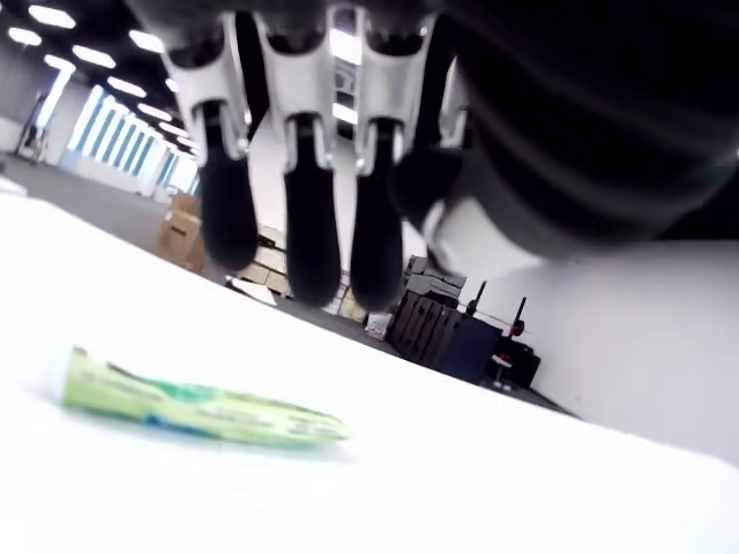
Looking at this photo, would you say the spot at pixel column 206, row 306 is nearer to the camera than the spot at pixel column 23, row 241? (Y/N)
N
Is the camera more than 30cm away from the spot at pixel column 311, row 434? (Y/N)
N
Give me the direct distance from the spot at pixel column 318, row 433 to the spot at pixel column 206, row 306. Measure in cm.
26.6
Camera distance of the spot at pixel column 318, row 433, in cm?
22.1
